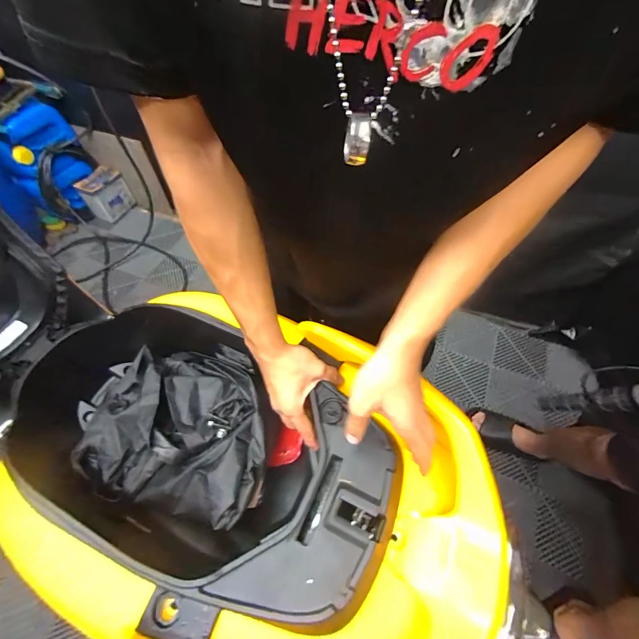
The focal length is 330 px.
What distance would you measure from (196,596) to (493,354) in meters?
1.31

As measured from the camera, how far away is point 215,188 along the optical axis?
0.32 meters

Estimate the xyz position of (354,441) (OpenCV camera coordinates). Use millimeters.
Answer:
(40, 139, 374)

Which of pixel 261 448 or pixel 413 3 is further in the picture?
pixel 261 448

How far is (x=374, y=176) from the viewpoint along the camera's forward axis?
393 millimetres

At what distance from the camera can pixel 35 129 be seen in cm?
147.0

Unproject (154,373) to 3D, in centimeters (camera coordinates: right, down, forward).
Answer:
(-28.7, 9.4, 57.1)

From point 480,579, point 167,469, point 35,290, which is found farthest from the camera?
point 35,290

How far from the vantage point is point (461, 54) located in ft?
0.56

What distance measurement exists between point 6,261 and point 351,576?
77.3 cm

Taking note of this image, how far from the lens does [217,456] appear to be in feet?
1.69

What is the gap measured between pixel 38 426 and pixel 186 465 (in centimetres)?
35.7

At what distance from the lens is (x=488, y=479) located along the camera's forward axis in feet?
1.28

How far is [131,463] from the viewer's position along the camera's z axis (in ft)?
1.92

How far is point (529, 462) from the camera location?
1.06 meters

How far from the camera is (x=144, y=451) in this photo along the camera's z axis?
58.9 centimetres

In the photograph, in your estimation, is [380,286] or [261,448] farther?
[261,448]

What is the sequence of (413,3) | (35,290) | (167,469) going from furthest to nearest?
(35,290), (167,469), (413,3)

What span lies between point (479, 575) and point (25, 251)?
0.89 meters

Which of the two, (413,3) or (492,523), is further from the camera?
(492,523)

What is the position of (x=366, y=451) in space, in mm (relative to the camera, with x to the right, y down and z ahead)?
(59, 165, 412)

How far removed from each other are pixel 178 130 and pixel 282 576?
0.45 m

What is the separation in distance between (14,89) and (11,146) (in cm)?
24.9
